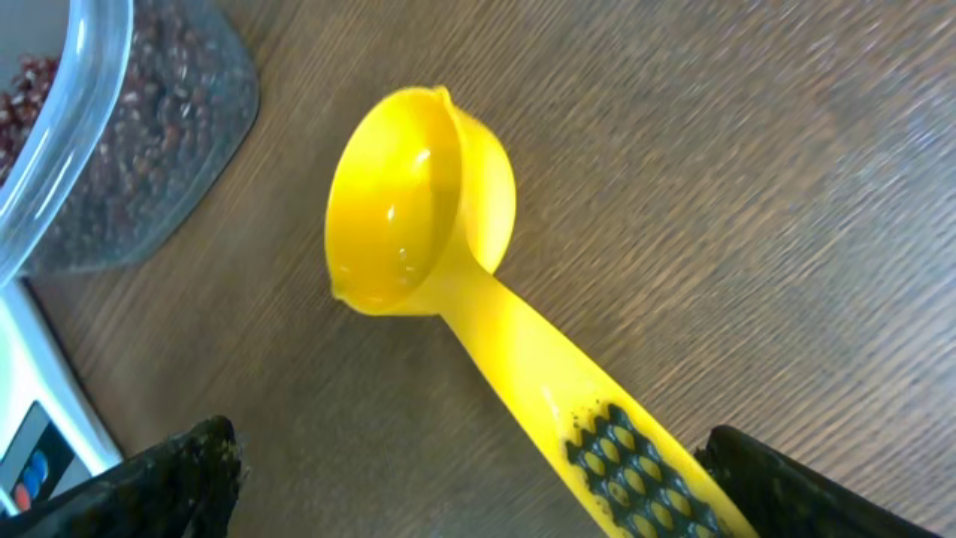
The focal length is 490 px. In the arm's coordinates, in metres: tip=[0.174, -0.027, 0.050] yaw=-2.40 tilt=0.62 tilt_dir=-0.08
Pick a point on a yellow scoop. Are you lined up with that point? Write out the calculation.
Yellow scoop: at (433, 209)
Where the gripper would land, going straight down: (562, 381)
Gap right in the image ≈ -0.032 m
Gap up in the image ≈ 0.052 m
Image right, in the arm's axes = (cos(yaw), sin(yaw)) = (cos(-2.40), sin(-2.40)) = (-0.737, -0.675)
Image up, in the arm's axes = (-sin(yaw), cos(yaw)) = (0.675, -0.737)
Move = gap right × image right + gap up × image up = -0.032 × (-0.737, -0.675) + 0.052 × (0.675, -0.737) = (0.059, -0.017) m
New position = tip + move = (0.174, -0.027) + (0.059, -0.017) = (0.233, -0.044) m
Length of the move = √(0.059² + (-0.017)²) = 0.061 m
Lined up (within 0.02 m)? 0.061 ≥ 0.02, so no
